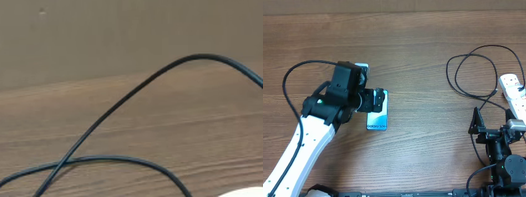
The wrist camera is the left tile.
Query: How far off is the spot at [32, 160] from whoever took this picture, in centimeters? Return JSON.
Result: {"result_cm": 44.1}
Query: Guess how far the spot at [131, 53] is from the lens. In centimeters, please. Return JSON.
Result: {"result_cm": 63.8}
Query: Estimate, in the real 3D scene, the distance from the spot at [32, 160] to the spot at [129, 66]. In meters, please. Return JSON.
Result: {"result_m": 0.259}
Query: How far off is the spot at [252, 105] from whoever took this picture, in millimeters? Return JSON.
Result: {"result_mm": 537}
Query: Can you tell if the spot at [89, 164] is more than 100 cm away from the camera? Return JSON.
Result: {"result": false}
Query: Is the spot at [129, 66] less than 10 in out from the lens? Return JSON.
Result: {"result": false}
